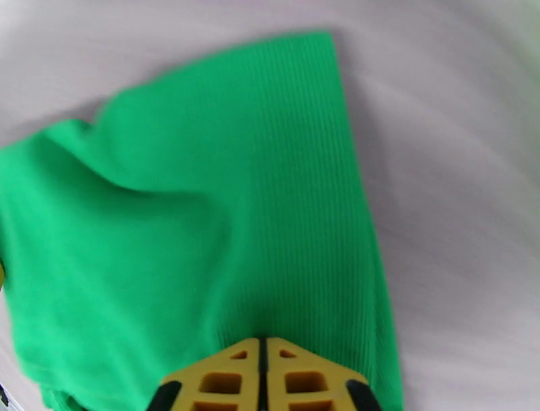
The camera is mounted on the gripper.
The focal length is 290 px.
**Question:** Between the spot at pixel (160, 226) and the spot at pixel (111, 71), how far is it in cm? Number only.
**Answer:** 7.6

**Question:** Which is nearer in depth, the spot at pixel (464, 81) or the spot at pixel (90, 317)?
**Answer:** spot at pixel (464, 81)

**Question:** Depth to the spot at pixel (116, 232), please. Give it in cm. Number only.
**Answer:** 9.7

